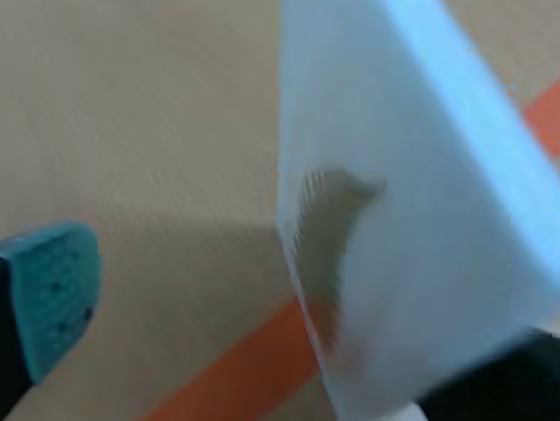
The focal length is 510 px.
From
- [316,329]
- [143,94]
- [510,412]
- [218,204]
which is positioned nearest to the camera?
[510,412]

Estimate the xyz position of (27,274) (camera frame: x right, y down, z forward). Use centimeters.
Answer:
(-5.2, 1.3, 10.2)

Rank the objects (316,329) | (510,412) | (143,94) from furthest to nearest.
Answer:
(143,94) → (316,329) → (510,412)

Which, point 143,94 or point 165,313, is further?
point 143,94

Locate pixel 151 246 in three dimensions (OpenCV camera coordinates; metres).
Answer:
(-0.041, 0.011, 0.161)

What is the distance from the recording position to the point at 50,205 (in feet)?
0.545

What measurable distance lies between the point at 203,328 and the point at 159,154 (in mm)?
64

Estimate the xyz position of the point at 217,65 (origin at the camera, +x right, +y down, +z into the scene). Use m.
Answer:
(-0.024, -0.056, 0.197)

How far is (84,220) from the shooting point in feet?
0.538

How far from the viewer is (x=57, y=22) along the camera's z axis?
0.673 feet

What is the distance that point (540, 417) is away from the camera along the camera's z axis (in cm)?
7.8

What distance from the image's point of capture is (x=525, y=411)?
8.1 centimetres

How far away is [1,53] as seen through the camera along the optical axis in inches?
7.73

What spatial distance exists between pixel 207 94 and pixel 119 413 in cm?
11.4

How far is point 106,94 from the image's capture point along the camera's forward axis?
18.8 centimetres

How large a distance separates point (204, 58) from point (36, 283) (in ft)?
0.399

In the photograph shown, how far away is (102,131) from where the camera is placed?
7.11 inches

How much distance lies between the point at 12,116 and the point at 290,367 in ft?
0.439

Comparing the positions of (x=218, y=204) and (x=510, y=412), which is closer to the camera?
(x=510, y=412)

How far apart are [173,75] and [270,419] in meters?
0.128

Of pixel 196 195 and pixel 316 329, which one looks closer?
pixel 316 329

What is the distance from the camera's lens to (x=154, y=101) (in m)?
0.188
